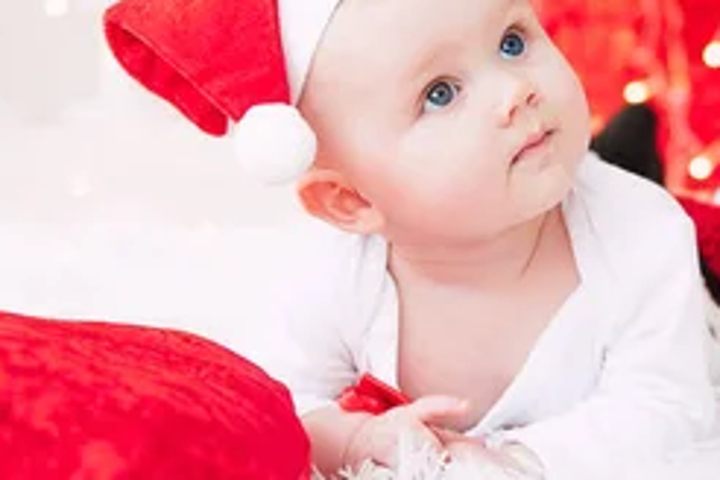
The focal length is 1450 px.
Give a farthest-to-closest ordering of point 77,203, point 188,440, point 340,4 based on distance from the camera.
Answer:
point 77,203 → point 340,4 → point 188,440

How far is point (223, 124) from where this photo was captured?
0.89m

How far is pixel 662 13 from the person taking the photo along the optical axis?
2102 millimetres

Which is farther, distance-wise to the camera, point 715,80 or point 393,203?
point 715,80

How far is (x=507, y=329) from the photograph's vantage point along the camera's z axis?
3.08 feet

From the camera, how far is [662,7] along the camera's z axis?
2.10 meters

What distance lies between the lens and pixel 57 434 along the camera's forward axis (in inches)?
24.7

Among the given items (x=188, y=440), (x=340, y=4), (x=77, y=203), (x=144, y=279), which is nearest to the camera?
(x=188, y=440)

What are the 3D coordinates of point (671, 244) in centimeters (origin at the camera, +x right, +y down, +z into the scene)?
(20, 0, 92)

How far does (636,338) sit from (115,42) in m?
0.37

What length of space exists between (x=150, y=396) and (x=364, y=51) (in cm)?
26

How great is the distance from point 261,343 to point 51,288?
16.1 inches

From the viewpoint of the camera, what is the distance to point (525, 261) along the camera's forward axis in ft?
3.07

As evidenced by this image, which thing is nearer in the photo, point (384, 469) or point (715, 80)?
point (384, 469)

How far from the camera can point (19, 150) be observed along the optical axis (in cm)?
193

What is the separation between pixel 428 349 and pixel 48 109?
4.42 feet

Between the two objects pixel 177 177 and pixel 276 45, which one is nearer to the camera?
pixel 276 45

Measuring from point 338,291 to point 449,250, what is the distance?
85 millimetres

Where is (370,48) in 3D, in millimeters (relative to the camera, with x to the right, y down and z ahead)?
(6, -109, 821)

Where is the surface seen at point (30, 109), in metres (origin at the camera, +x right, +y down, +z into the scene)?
(-0.49, -0.19, 2.17)

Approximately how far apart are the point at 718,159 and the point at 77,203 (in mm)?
952

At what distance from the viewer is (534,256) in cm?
94

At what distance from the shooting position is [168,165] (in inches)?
76.3
